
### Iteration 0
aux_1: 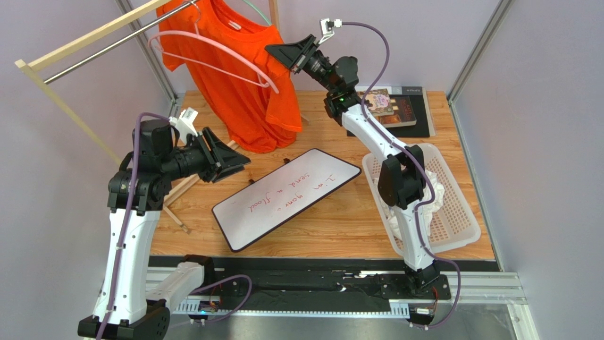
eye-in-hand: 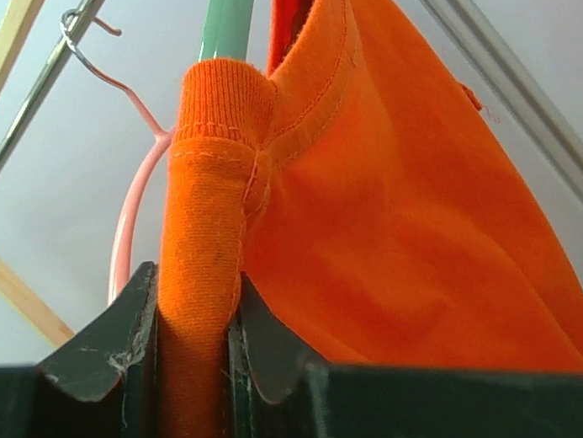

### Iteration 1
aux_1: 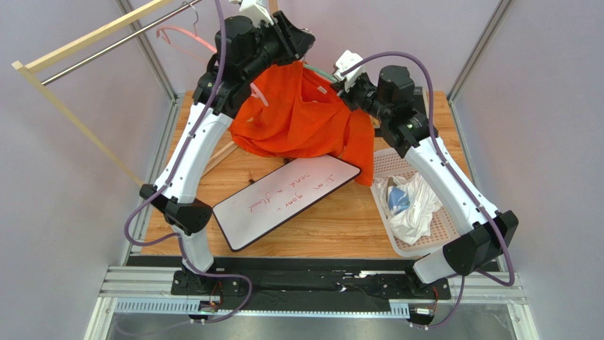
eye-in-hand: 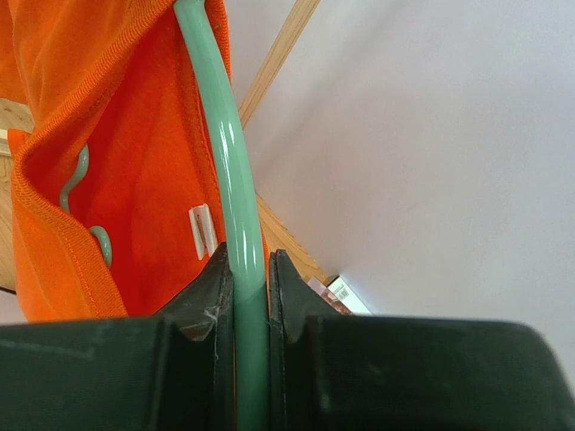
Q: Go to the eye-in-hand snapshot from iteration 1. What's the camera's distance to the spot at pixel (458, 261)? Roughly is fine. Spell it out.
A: twenty inches
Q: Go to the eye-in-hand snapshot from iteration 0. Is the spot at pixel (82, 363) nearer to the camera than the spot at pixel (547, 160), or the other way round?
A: the spot at pixel (82, 363)
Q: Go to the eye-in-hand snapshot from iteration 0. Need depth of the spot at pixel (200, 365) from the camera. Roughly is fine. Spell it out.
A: four inches
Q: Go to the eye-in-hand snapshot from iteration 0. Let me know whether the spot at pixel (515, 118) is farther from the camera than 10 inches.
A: yep
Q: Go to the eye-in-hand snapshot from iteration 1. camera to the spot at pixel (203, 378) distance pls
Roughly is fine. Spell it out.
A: two inches
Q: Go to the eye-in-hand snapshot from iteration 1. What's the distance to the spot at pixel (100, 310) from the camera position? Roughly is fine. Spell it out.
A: five inches
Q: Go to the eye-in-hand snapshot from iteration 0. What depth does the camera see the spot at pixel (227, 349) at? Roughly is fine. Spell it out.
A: four inches
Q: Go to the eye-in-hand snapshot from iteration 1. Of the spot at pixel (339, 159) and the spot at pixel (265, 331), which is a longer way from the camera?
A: the spot at pixel (339, 159)
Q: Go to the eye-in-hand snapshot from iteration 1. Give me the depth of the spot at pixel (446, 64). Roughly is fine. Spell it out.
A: seventeen inches
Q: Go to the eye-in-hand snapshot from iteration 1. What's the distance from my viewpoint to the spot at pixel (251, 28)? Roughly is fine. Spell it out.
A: twenty-one inches
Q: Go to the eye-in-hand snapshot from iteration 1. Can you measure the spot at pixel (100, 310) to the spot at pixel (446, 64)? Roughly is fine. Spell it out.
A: sixteen inches
